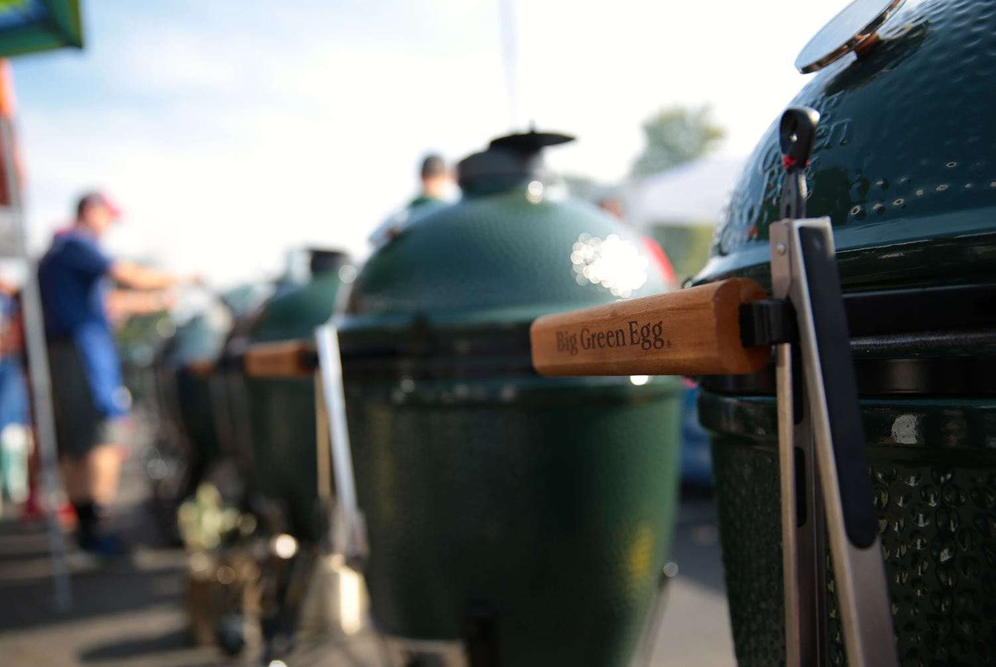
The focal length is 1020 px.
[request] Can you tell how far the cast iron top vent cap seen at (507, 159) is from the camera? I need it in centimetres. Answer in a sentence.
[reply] The cast iron top vent cap seen at (507, 159) is at a depth of 140.5 cm.
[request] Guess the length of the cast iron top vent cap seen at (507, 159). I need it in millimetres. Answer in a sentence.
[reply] From one end to the other, the cast iron top vent cap seen at (507, 159) is roughly 171 mm.
